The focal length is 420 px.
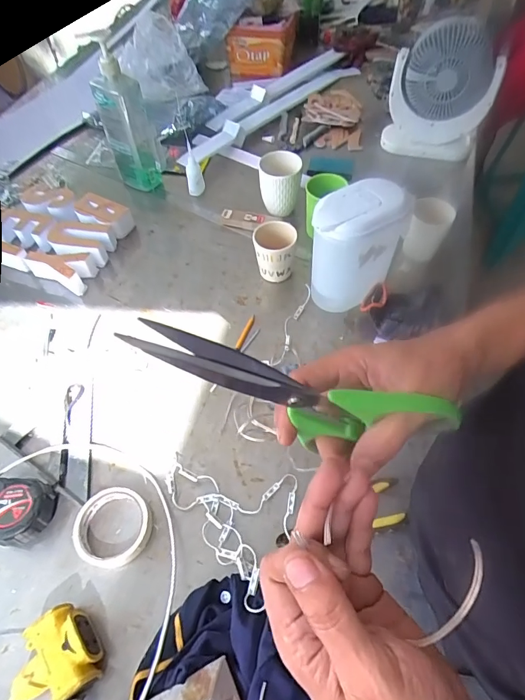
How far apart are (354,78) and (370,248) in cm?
98.9

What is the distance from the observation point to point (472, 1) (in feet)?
4.59

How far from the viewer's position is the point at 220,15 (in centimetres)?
125.8

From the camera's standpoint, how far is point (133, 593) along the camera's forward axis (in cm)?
50.3

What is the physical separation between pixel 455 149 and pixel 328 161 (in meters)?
0.30

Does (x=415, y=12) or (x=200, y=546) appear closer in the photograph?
(x=200, y=546)

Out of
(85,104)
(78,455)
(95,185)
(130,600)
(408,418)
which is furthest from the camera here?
(85,104)

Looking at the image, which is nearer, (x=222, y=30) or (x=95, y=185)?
(x=95, y=185)

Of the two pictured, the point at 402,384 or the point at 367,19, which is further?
the point at 367,19

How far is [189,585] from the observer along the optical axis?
50.2 cm

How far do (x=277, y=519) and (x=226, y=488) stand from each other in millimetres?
80

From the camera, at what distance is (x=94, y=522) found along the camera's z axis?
0.55 metres

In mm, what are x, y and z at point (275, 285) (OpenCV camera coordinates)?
(24, -119, 781)

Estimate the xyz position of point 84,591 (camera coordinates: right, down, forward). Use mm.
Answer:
(-216, 293, 508)

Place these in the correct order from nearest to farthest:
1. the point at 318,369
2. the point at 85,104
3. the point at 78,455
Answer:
the point at 318,369 → the point at 78,455 → the point at 85,104

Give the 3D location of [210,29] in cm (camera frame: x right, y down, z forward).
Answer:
(-16.2, -100.2, 131.1)

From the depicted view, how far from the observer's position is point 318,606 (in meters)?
0.20

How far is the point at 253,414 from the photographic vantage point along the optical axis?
62.2 centimetres

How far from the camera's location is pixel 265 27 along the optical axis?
1336mm

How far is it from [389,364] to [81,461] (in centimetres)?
48.5

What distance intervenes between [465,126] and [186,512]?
980 millimetres

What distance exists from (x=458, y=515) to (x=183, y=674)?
12.28 inches

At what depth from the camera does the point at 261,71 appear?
1372 millimetres
